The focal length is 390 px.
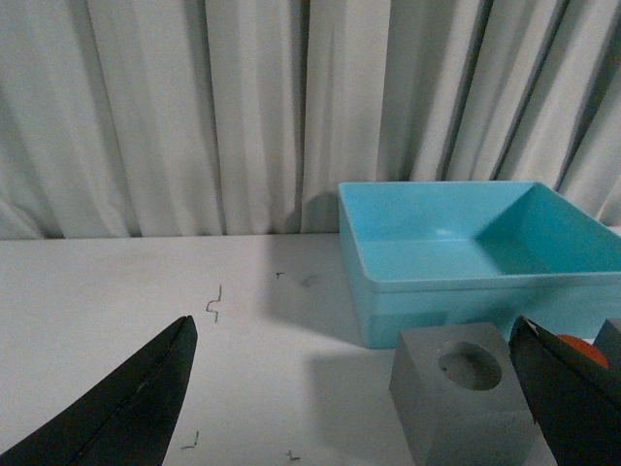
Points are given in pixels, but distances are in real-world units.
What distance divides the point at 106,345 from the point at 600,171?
0.740 m

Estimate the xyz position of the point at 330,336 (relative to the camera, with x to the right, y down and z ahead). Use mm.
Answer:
(23, 112, 445)

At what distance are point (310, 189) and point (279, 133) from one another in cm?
9.8

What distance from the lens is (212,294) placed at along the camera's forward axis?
1.668ft

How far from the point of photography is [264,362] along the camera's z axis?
0.413 meters

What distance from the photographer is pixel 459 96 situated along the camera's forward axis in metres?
0.542

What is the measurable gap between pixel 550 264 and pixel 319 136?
378mm

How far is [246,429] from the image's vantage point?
1.139 ft

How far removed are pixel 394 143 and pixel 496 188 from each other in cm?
17.2

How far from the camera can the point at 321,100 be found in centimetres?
50.0

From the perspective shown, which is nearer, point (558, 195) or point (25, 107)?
point (25, 107)

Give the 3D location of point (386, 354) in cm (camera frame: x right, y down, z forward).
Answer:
(8.3, 12.7, 42.3)

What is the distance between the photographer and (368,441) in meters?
0.339

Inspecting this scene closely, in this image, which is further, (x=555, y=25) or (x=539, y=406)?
(x=555, y=25)

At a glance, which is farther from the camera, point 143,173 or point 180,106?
point 143,173

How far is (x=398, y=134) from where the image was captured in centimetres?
56.5

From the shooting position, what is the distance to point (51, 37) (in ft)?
1.482
